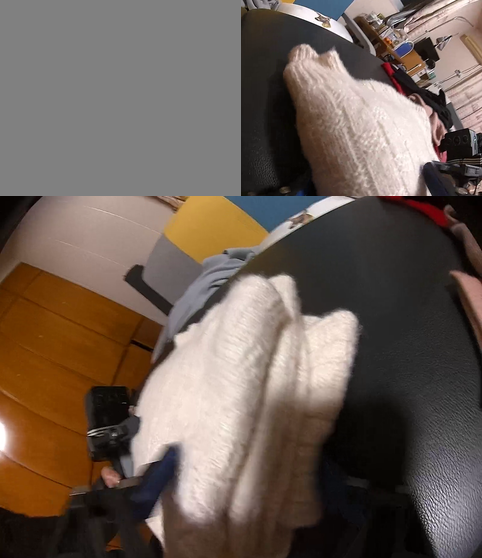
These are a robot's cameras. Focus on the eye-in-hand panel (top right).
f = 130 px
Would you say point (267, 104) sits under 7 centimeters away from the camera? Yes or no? no
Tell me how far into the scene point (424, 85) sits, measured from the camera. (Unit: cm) around 278.1 centimeters
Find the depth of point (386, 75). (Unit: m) around 0.523 meters
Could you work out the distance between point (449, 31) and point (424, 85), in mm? around 1392 millimeters
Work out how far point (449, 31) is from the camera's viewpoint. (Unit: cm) around 176.8 centimeters
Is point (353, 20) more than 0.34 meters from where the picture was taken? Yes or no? yes
